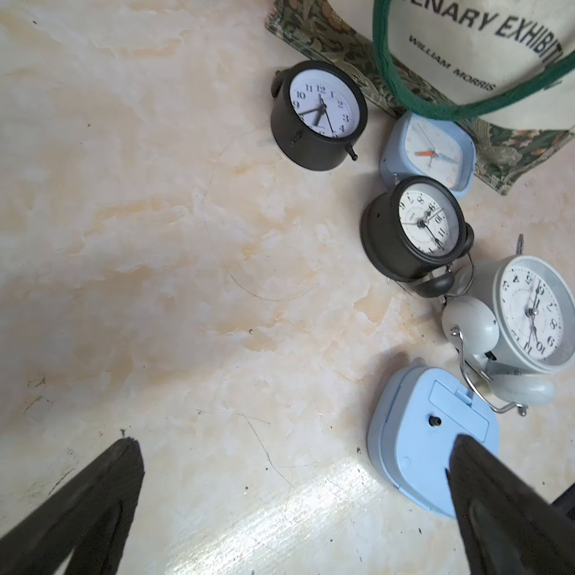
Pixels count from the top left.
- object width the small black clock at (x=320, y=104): 9.1 cm.
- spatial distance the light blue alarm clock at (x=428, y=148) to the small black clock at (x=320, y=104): 12.6 cm.
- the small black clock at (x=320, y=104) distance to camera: 29.9 cm.
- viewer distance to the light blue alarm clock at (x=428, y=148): 33.8 cm.
